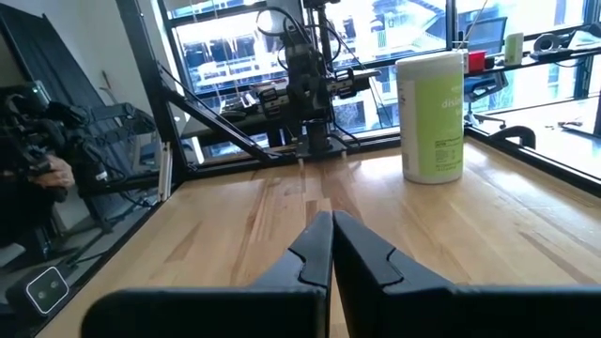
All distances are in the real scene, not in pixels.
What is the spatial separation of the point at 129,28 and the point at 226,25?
114.35 inches

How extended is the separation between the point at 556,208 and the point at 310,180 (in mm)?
404

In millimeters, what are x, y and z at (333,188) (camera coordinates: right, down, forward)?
(52, 38, 583)

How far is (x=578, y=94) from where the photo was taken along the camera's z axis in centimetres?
339.5

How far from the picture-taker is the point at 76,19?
2.75 meters

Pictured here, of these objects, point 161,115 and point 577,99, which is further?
point 577,99

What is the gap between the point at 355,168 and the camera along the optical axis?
2.156 feet

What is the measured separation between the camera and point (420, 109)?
1.603ft

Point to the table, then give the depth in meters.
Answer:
(331, 192), 0.567 meters

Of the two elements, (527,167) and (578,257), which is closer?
(578,257)

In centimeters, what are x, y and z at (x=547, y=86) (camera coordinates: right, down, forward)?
(271.2, -91.9, 338.8)

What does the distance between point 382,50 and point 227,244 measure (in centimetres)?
352.8

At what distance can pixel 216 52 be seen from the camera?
3316 mm

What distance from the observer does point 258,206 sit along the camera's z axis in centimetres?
56.2

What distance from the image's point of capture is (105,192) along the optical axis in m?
0.78

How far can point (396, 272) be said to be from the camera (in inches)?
2.45

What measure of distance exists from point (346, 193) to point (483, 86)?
3206 millimetres

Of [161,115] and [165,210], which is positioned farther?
[161,115]
